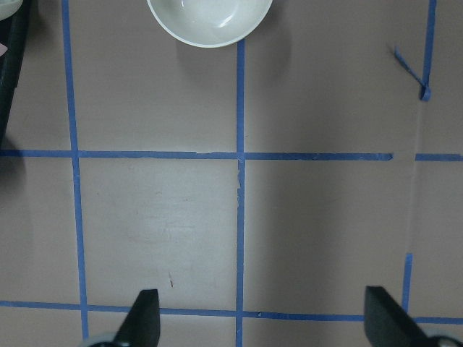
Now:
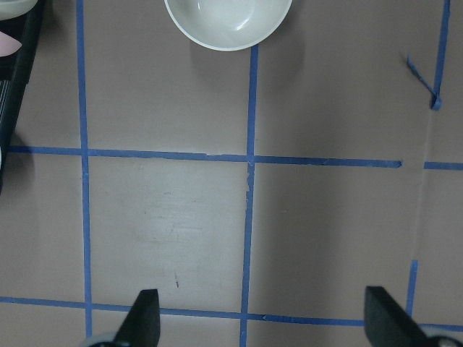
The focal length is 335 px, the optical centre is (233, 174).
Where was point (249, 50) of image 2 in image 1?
[235, 46]
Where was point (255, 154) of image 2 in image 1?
[245, 151]
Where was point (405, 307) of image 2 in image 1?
[401, 301]
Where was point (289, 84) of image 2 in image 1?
[276, 79]
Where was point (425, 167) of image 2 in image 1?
[416, 159]
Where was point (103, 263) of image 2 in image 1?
[97, 264]
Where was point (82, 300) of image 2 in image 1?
[78, 302]
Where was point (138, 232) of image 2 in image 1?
[131, 232]
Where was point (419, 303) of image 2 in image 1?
[415, 296]
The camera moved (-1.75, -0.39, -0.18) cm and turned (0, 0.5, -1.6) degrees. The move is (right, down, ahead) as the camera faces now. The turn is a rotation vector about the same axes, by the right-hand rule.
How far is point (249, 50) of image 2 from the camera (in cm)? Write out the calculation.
Match in image 1: (235, 46)
Lens distortion: small
Corrected for the turn = (235, 46) rotated by (0, -0.5, 1.6) degrees = (236, 46)
Shift in x = 236 − 249 = -13 px
Pixels from centre = 236 − 233 = 3 px
Depth = (focal length × move right − pixels from centre × move ahead) / shift = (335 × (-1.75) − 3 × (-0.18)) / (-13) = (-586.25 − (-0.54)) / (-13) = -585.71 / (-13) = 45.1 cm
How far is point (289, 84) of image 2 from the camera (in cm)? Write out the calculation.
Match in image 1: (276, 79)
Lens distortion: small
Corrected for the turn = (276, 79) rotated by (0, -0.5, 1.6) degrees = (276, 80)
Shift in x = 276 − 289 = -13 px
Pixels from centre = 276 − 233 = 43 px
Depth = (focal length × move right − pixels from centre × move ahead) / shift = (335 × (-1.75) − 43 × (-0.18)) / (-13) = (-586.25 − (-7.74)) / (-13) = -578.51 / (-13) = 44.5 cm
